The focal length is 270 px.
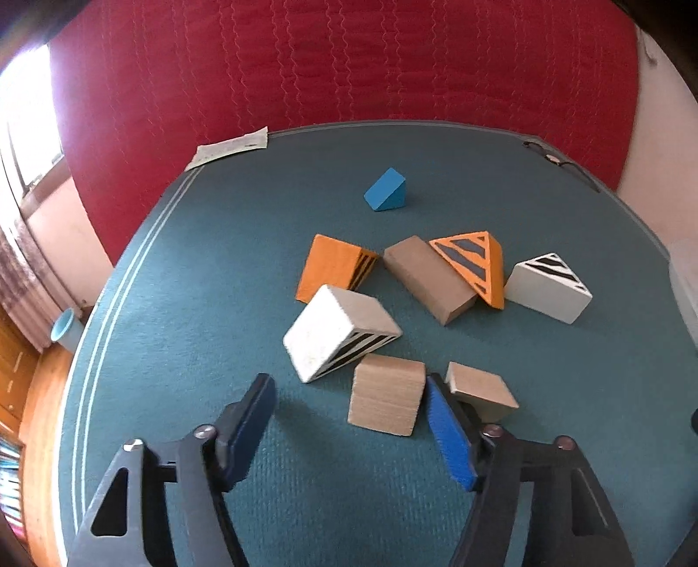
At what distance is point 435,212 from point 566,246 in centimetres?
13.4

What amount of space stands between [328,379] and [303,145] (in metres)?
0.354

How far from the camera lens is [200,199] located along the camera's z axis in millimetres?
266

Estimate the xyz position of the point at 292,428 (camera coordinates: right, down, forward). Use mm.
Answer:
(-27, 56, 114)

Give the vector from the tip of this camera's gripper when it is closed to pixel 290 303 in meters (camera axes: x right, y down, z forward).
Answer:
(-0.036, -0.037, 0.030)

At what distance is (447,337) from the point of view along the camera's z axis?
14.0 cm

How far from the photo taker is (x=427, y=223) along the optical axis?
20.5cm

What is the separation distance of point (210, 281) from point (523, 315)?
21.6 cm

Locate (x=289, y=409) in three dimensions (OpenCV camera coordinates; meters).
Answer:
(-0.029, 0.049, 0.120)

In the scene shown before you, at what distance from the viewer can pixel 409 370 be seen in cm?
10.9

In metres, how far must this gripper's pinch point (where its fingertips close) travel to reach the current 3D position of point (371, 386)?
0.023

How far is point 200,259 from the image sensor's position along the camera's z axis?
0.195m

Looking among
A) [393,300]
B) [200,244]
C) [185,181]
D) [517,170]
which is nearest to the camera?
[393,300]

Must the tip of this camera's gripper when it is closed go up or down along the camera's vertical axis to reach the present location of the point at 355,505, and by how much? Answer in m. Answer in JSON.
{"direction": "down", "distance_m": 0.048}

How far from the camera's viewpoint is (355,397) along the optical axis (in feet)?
0.365

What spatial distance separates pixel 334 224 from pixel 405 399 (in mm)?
151

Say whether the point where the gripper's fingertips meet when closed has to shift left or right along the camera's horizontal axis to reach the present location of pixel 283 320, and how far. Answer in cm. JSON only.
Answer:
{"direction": "left", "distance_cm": 3.8}

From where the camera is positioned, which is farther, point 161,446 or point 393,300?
point 393,300

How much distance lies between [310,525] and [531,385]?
0.421 ft

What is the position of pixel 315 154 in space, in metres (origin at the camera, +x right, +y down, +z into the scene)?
(-0.047, -0.202, 0.314)

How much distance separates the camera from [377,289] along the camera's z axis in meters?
0.164

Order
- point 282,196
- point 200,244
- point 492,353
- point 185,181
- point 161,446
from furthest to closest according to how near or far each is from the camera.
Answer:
1. point 185,181
2. point 282,196
3. point 200,244
4. point 492,353
5. point 161,446

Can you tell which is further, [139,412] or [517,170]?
[517,170]

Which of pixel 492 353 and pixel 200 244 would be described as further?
pixel 200 244

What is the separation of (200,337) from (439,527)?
16.4 cm

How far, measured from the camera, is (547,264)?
0.132m

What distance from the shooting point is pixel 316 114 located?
1.384ft
